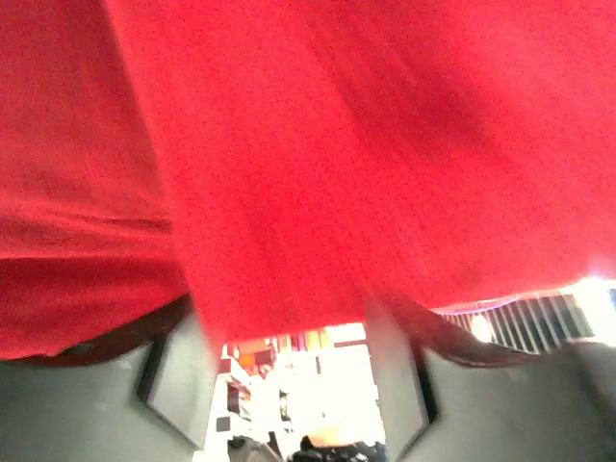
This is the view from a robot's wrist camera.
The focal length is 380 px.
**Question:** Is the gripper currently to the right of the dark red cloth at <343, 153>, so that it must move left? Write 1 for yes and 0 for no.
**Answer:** 0

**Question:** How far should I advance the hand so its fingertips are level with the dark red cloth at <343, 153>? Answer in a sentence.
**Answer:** Along the tool axis, the dark red cloth at <343, 153> sits beyond the tool tip by 1.9 cm.

